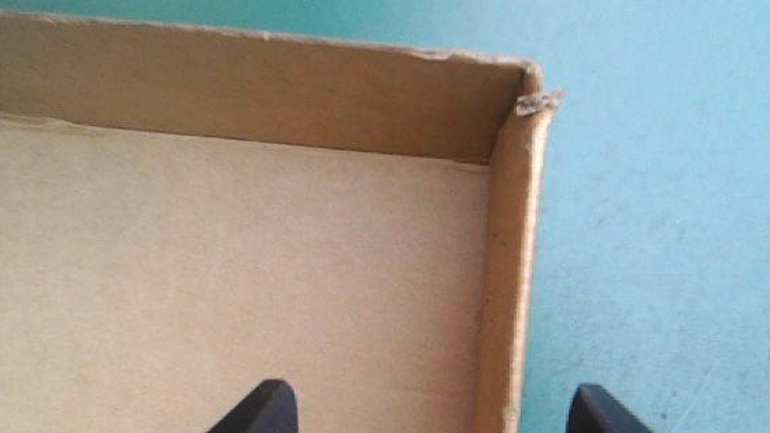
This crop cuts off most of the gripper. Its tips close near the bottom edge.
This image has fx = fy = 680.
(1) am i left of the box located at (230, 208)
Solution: nope
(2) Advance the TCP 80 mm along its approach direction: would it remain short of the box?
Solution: yep
